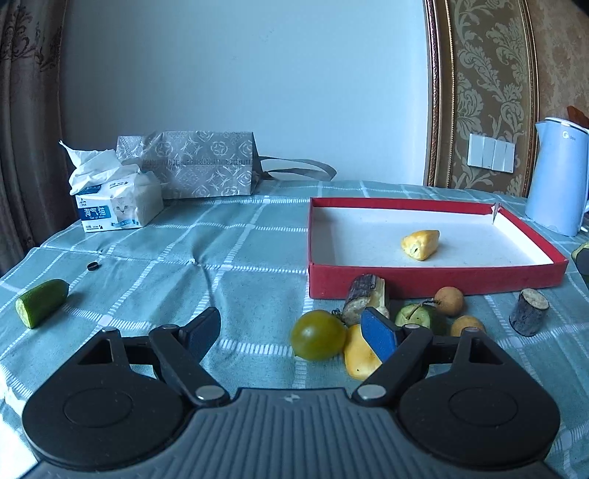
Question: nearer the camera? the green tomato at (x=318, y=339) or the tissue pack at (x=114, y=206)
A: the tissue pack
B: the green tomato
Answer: B: the green tomato

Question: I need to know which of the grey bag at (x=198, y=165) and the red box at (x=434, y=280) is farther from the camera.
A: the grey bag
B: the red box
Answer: A: the grey bag

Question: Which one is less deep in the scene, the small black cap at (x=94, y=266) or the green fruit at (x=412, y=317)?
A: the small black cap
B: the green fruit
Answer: B: the green fruit

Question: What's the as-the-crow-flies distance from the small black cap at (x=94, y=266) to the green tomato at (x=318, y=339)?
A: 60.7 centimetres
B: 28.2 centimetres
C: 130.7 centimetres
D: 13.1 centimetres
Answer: B: 28.2 centimetres

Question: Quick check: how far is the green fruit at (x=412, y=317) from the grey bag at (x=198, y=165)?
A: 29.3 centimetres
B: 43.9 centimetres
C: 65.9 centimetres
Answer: B: 43.9 centimetres

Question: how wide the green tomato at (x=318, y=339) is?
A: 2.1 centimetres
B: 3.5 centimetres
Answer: B: 3.5 centimetres

